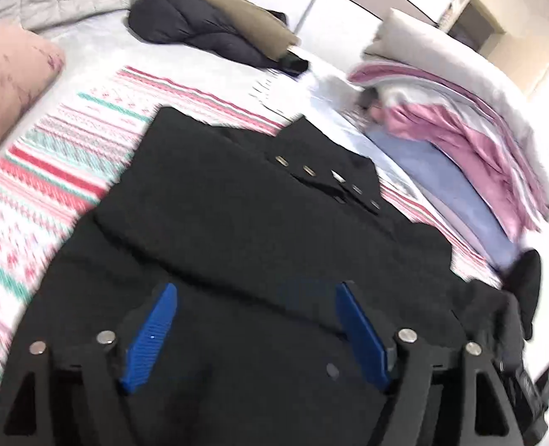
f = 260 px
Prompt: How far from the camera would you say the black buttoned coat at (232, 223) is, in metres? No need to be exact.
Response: approx. 0.25 m

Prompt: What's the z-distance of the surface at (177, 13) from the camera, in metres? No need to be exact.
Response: approx. 0.47 m

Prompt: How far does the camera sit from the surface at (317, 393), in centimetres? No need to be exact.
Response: approx. 21 cm

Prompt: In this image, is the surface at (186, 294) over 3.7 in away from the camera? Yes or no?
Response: yes

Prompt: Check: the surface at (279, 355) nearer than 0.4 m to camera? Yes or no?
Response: yes

